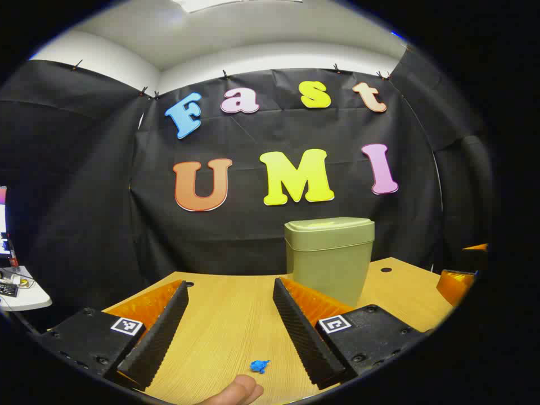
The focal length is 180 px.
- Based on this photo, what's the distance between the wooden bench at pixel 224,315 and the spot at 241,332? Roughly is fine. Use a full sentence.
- The real-world distance between the wooden bench at pixel 224,315 and the spot at 241,332 is approximately 10 cm.
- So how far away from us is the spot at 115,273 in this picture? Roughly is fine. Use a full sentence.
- From the look of it, the spot at 115,273 is 53 cm from the camera.
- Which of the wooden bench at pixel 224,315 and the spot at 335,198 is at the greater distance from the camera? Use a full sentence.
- Between the wooden bench at pixel 224,315 and the spot at 335,198, the greater distance from the camera belongs to the spot at 335,198.
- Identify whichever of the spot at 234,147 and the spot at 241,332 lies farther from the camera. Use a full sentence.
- Of the spot at 234,147 and the spot at 241,332, the one farther from the camera is the spot at 234,147.
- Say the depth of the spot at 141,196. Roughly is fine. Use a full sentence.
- Looking through the camera, the spot at 141,196 is about 73 cm away.
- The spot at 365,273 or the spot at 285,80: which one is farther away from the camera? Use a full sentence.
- Of the spot at 365,273 and the spot at 285,80, the more distant from the viewpoint is the spot at 285,80.
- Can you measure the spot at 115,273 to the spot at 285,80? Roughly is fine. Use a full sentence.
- Measured in 3D, the distance from the spot at 115,273 to the spot at 285,80 is 156 cm.
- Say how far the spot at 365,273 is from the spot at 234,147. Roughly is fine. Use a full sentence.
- A straight line from the spot at 365,273 to the spot at 234,147 would be 81 cm long.
